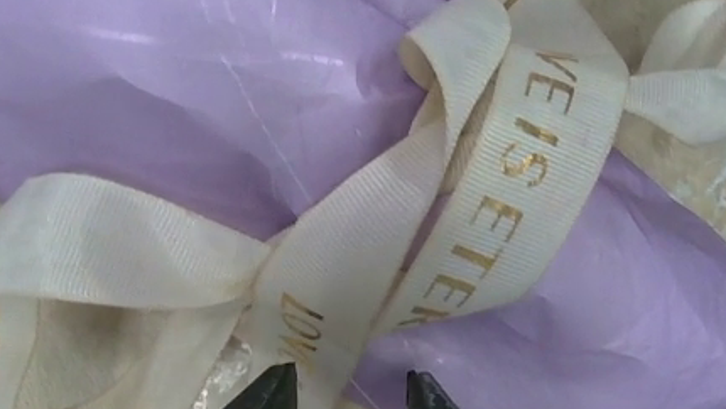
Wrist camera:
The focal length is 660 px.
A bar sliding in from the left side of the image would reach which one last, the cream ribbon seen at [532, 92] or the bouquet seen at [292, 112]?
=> the cream ribbon
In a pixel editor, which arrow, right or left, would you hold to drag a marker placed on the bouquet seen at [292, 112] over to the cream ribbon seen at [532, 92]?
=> right
